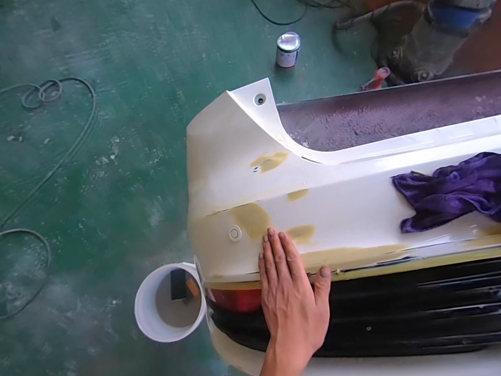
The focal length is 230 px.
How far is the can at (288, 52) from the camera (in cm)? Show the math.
Edge pixels: (289, 31), (287, 68)
Physical size: about 26.2 cm
Size in the image = sqrt((289 - 287)^2 + (68 - 31)^2) = 37 px
Depth = focal length * physical size / size in the image = 230 * 26.2 / 37 = 162.9 cm
